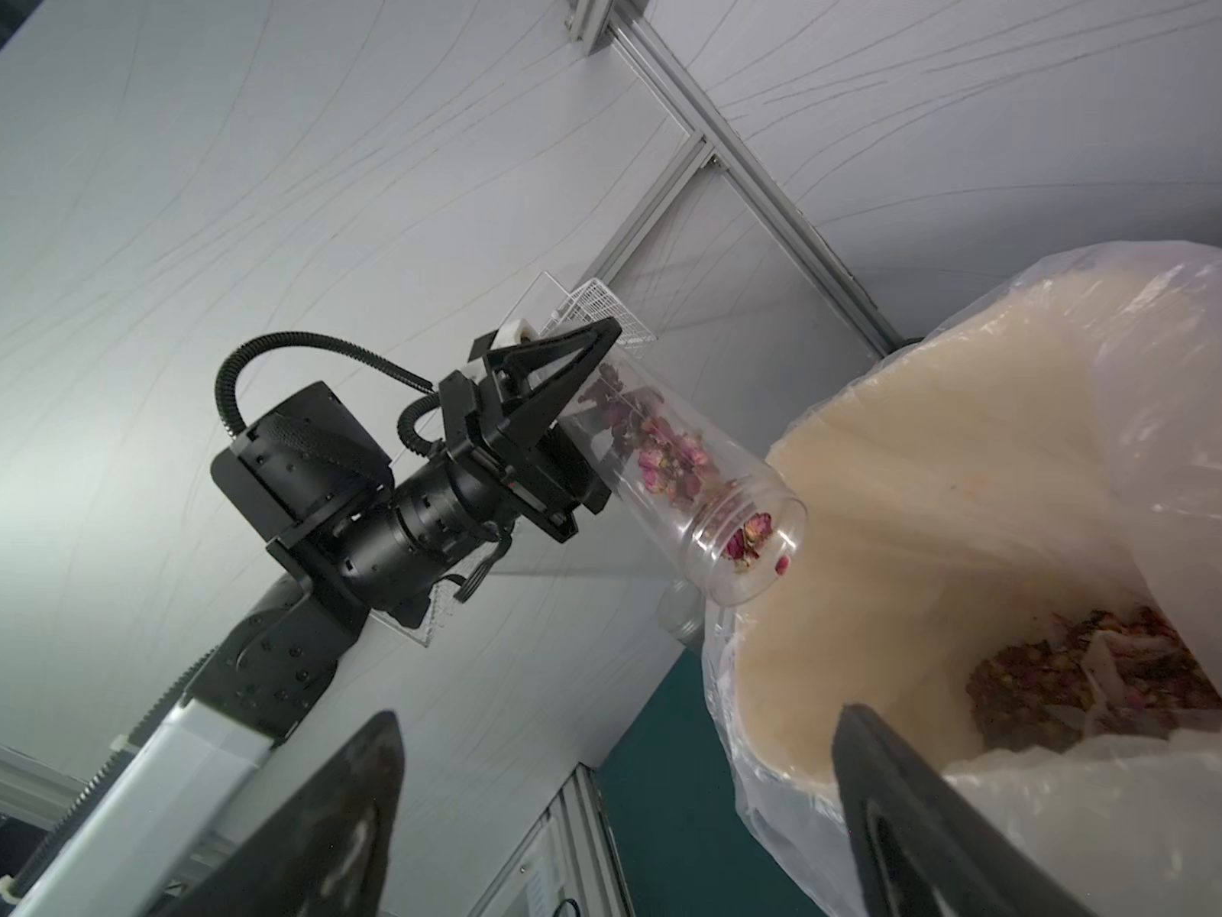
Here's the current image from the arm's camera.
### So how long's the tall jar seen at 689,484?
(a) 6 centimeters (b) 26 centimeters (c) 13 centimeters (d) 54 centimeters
(c) 13 centimeters

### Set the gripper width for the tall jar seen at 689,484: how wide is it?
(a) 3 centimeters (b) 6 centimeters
(b) 6 centimeters

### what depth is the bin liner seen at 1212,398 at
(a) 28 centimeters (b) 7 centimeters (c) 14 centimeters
(c) 14 centimeters

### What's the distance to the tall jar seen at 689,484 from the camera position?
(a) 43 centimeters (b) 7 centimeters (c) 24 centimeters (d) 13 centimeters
(c) 24 centimeters

